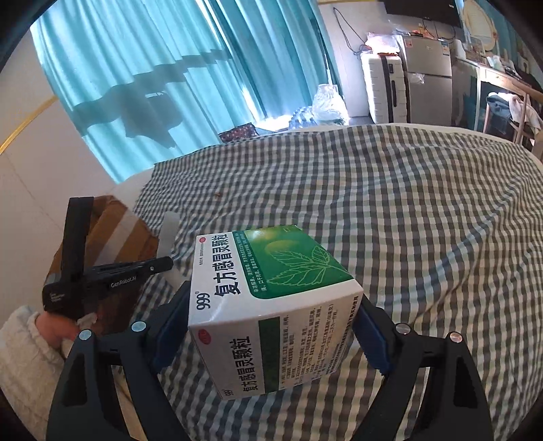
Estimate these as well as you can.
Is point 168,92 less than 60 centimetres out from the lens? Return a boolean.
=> False
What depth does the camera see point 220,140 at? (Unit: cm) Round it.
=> 140 centimetres
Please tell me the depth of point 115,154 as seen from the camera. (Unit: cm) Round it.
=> 77 centimetres
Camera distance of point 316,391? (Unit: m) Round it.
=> 0.16 metres
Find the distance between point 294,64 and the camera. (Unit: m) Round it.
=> 1.47 metres
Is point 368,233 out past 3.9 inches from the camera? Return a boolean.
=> True
